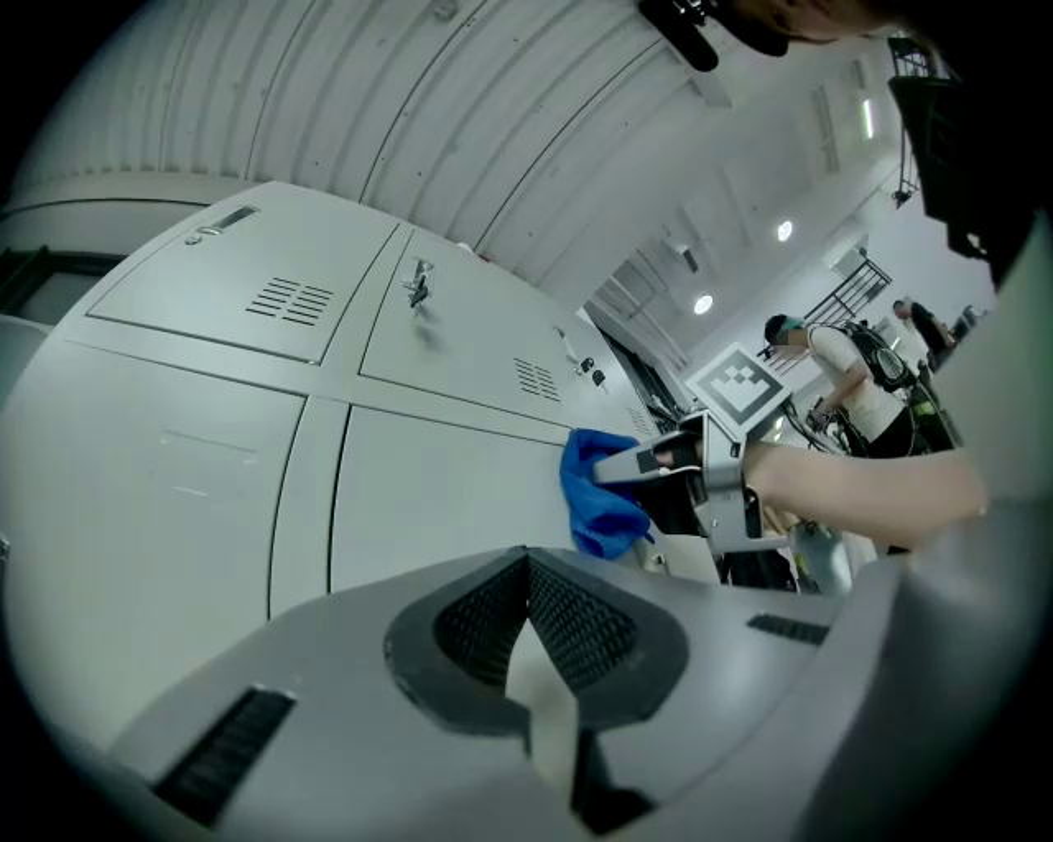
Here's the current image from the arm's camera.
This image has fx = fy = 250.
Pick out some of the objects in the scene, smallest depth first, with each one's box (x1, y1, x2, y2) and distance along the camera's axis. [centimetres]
white metal locker: [331, 406, 574, 592], 15.4 cm
white metal locker: [362, 230, 581, 426], 31.8 cm
white metal locker: [559, 314, 656, 441], 46.1 cm

